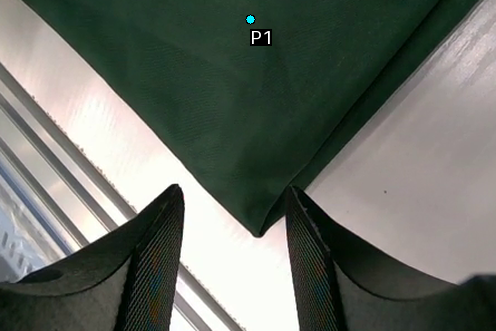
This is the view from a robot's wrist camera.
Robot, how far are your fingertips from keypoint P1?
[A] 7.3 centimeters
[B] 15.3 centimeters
[A]

